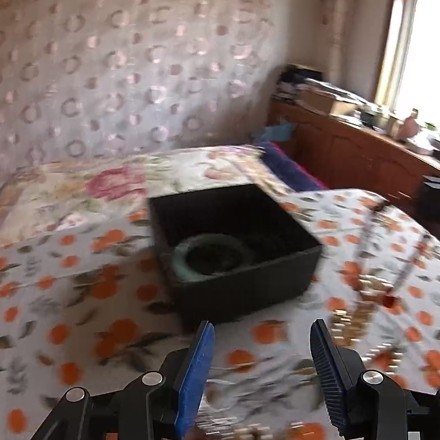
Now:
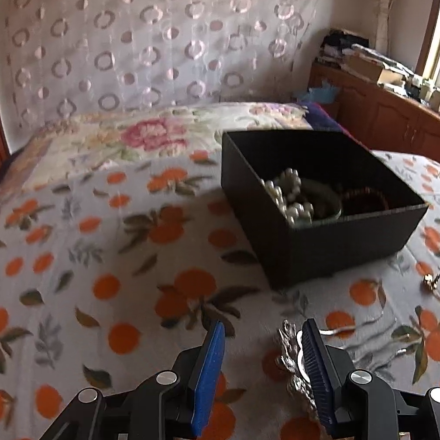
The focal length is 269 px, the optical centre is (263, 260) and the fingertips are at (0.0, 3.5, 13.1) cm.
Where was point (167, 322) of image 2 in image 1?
[102, 361]
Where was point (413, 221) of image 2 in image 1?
[309, 265]
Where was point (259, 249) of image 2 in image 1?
[173, 300]
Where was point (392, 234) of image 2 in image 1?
[290, 278]
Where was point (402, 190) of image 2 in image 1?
[302, 236]
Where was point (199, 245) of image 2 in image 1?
[129, 299]
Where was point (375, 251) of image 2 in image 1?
[278, 294]
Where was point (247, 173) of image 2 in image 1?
[160, 237]
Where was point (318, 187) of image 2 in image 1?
[227, 241]
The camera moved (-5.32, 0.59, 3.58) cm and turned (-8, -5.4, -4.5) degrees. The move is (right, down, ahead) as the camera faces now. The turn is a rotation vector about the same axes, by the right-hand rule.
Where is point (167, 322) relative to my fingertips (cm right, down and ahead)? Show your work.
In image 1: (102, 361)
Lens distortion: too large to triangulate
Depth ≈ 15.0 cm
Right of the camera ≈ -5.8 cm
Down from the camera ≈ 3.7 cm
Offset = (right, down, depth) − fingertips = (-5.8, 3.7, 15.0) − (0.0, 3.5, 13.1) = (-5.8, 0.2, 1.9) cm
Between the fingers? no
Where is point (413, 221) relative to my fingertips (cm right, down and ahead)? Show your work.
In image 1: (309, 265)
Lens distortion: too large to triangulate
Depth ≈ 18.3 cm
Right of the camera ≈ 11.5 cm
Down from the camera ≈ -2.9 cm
Offset = (right, down, depth) − fingertips = (11.5, -2.9, 18.3) − (0.0, 3.5, 13.1) = (11.5, -6.4, 5.2) cm
Between the fingers? no
